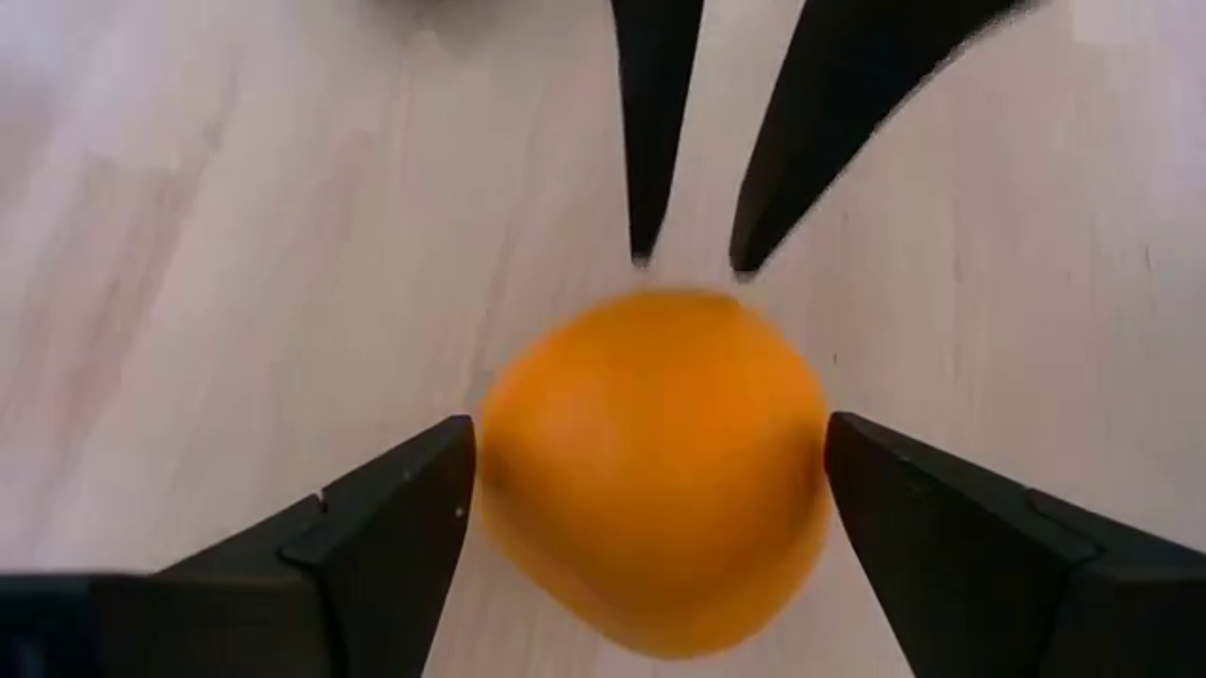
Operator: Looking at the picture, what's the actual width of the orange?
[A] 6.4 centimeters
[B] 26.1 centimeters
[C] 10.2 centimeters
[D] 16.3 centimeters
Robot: A
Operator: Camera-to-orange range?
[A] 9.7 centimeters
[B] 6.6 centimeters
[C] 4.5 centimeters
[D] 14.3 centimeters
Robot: A
